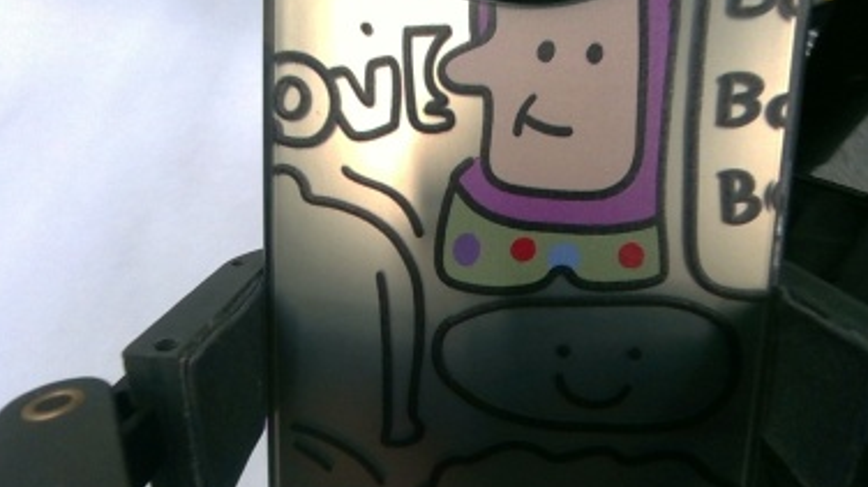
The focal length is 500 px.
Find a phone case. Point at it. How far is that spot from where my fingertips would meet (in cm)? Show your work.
Where the fingertips would meet: pixel (488, 273), depth ≈ 11.4 cm
Phone case: pixel (529, 121), depth ≈ 7.1 cm
Forward = object depth - fingertip depth = 7.1 - 11.4 = -4.3 cm
Right of the fingertips ≈ 0.2 cm
Down from the fingertips ≈ -2.4 cm
Straight-line distance = √(forward² + right² + down²) = √((-4.3)² + 0.2² + (-2.4)²) = 4.9 cm
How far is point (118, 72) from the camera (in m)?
0.219
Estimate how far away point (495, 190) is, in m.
0.073
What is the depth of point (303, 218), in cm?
7.5
